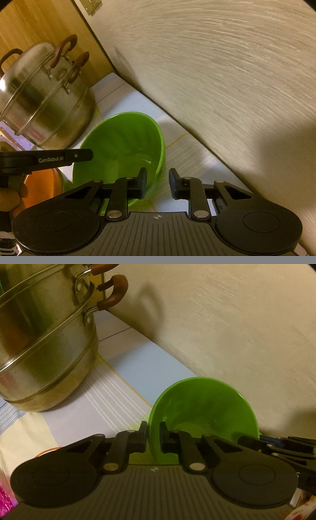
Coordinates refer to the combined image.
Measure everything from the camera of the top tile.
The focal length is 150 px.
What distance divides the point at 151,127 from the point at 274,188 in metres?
0.163

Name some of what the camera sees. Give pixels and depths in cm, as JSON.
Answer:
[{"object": "orange bowl", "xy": [41, 183], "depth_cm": 22.6}, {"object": "lidded steel steamer pot", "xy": [45, 102], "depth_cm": 24.6}]

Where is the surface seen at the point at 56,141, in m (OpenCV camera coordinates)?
(-0.251, 0.012, 0.310)

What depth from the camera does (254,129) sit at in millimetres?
101

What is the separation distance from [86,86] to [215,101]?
13.93 inches

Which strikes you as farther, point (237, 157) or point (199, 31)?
point (237, 157)

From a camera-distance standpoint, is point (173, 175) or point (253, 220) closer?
point (253, 220)

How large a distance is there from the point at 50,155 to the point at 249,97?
176mm

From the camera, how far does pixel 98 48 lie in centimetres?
44.2

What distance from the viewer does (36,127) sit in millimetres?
260

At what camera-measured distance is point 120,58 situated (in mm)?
343

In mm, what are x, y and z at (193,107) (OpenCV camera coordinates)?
(48, -38, 182)

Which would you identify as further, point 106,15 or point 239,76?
point 106,15

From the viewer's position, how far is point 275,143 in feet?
0.278

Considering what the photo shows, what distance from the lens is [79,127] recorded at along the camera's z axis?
1.113 feet

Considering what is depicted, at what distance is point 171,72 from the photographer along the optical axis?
0.559 feet

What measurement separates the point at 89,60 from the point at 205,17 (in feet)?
1.716

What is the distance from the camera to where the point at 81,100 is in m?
0.329
